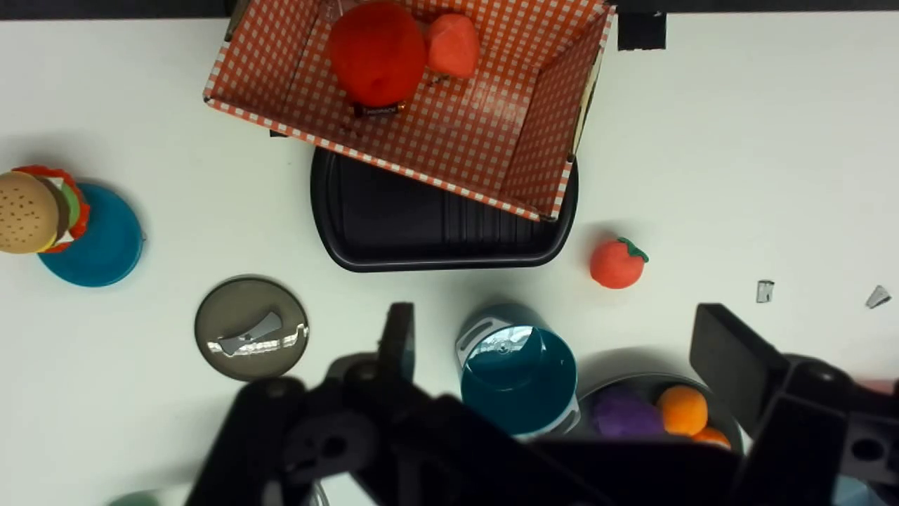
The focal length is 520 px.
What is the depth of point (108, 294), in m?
0.511
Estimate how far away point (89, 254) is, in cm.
49.5
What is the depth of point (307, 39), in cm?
46.6
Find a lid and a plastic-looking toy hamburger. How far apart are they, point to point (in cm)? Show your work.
Lid: pixel (251, 325), depth: about 53.1 cm
Plastic-looking toy hamburger: pixel (45, 211), depth: about 42.6 cm
Gap across the image: about 16.9 cm
Depth gap = 53.1 - 42.6 = 10.5 cm
Distance = sqrt(gap across the image^2 + depth gap^2) = sqrt(16.9^2 + 10.5^2) = 19.9 cm
